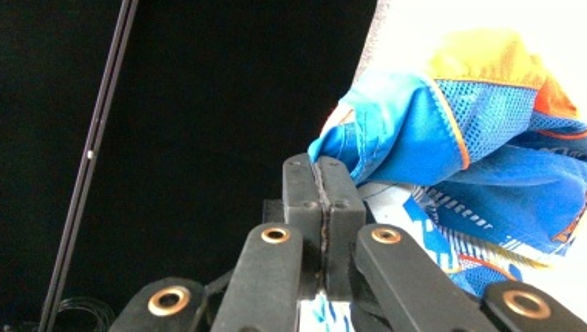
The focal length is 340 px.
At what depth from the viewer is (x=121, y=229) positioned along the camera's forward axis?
111.0 cm

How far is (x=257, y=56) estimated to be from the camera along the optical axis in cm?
109.8

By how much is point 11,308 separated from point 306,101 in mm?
1172

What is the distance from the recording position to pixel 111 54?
91.2 cm

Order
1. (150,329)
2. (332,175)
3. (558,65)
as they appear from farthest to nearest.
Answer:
(558,65), (332,175), (150,329)

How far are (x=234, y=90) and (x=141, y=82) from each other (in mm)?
286

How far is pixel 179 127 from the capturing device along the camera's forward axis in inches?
42.57

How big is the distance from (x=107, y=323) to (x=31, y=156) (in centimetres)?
64.1

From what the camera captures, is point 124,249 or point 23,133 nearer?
point 23,133

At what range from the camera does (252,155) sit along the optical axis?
1207mm

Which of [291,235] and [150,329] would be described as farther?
[291,235]

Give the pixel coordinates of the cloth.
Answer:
(450, 153)

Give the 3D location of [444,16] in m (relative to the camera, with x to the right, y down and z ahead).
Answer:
(0.222, -0.221, 0.497)

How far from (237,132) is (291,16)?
42.4 centimetres

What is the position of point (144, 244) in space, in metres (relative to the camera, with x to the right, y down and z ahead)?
(-0.522, 0.276, 1.160)

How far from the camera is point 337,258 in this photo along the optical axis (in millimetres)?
85

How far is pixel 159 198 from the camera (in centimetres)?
112.8

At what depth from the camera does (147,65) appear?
0.986 meters
